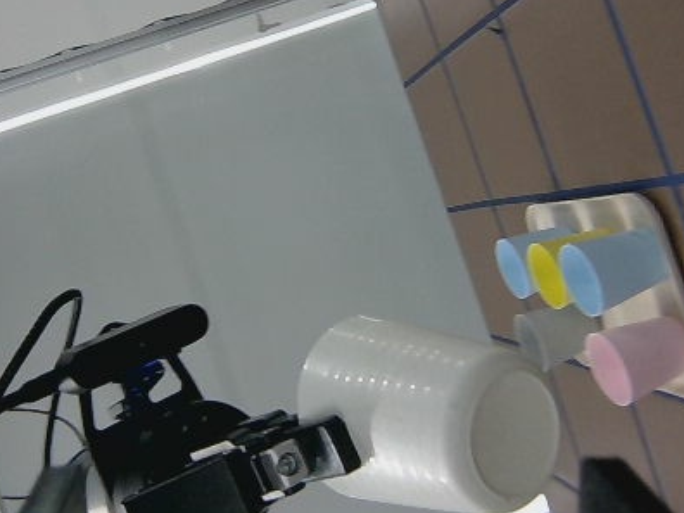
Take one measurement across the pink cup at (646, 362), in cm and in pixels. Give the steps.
Real size ≈ 6.2 cm
Endpoints: (635, 324), (654, 387)
Size in pixels = √((654 − 635)² + (387 − 324)²) = 66 px
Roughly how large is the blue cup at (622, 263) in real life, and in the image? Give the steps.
Real size ≈ 9.5 cm
Endpoints: (569, 286), (662, 248)
Size in pixels = √((662 − 569)² + (286 − 248)²) = 100 px
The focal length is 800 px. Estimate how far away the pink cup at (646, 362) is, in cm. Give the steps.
Depth = focal length × real size / size in pixels = 800 × 6.2 / 66 = 75.2 cm
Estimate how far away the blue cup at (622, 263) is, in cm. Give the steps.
Depth = focal length × real size / size in pixels = 800 × 9.5 / 100 = 76.0 cm
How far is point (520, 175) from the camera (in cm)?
108.6
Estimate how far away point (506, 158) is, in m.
1.113
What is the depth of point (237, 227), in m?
2.497
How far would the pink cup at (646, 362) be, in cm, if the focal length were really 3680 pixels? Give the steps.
Depth = focal length × real size / size in pixels = 3680 × 6.2 / 66 = 345.7 cm
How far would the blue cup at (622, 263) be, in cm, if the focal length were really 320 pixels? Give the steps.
Depth = focal length × real size / size in pixels = 320 × 9.5 / 100 = 30.4 cm
